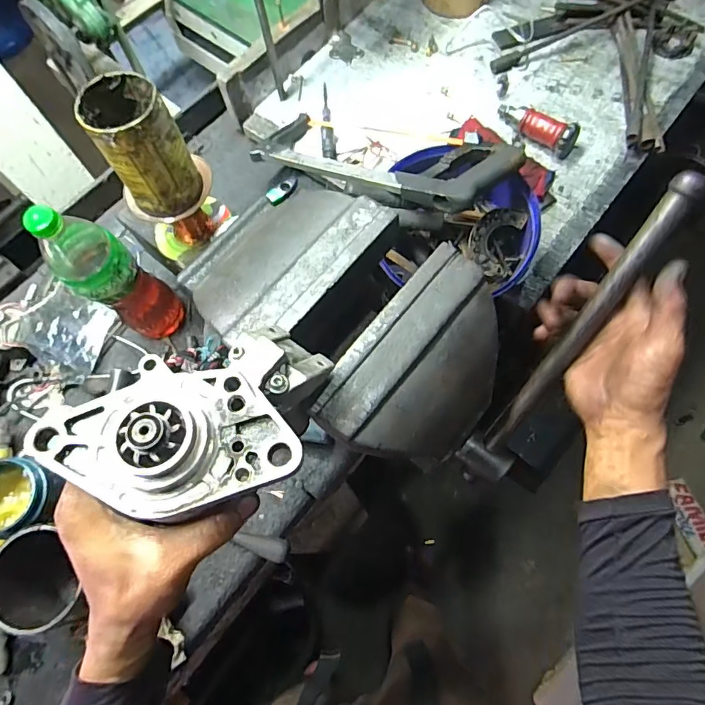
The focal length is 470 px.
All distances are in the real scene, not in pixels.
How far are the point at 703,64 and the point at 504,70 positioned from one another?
34.5cm

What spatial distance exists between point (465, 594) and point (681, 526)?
0.68 meters

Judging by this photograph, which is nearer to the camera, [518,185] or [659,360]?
[659,360]

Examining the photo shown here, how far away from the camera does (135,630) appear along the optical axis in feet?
0.97

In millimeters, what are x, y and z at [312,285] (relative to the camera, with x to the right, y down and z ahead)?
(-36, -60, 428)

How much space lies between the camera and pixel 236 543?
60.7cm

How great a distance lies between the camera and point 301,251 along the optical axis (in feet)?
1.48

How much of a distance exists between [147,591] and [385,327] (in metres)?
0.25

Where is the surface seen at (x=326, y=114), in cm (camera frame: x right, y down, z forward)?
(-4.4, -40.8, 82.4)

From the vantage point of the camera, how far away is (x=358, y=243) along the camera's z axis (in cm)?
44.0

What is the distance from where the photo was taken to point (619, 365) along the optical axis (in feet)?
1.24

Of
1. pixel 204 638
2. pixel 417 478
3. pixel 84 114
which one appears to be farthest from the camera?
pixel 417 478

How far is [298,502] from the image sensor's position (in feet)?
2.06

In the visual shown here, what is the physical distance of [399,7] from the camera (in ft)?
3.04

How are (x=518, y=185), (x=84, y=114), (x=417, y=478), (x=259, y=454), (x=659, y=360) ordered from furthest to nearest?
(x=417, y=478) → (x=518, y=185) → (x=84, y=114) → (x=659, y=360) → (x=259, y=454)

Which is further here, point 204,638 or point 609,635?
point 204,638

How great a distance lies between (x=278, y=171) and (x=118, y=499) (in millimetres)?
720

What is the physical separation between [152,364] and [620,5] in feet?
3.25

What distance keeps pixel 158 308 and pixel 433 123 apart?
0.54 metres

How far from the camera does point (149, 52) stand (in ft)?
5.21

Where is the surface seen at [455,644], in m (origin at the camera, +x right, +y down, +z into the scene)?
(0.282, 0.800, 1.271)

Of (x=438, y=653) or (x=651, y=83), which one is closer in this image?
(x=438, y=653)

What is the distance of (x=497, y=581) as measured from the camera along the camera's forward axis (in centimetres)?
133.5
